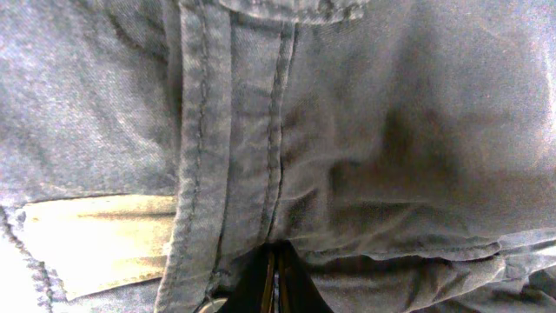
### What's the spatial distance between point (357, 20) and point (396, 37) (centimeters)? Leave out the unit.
1.5

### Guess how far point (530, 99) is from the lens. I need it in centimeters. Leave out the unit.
10.3

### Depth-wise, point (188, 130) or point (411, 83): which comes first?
point (188, 130)

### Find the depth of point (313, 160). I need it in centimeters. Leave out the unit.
8.8

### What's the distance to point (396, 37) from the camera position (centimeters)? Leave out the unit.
8.5

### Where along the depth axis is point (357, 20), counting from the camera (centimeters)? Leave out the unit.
7.9

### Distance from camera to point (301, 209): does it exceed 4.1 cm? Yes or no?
yes

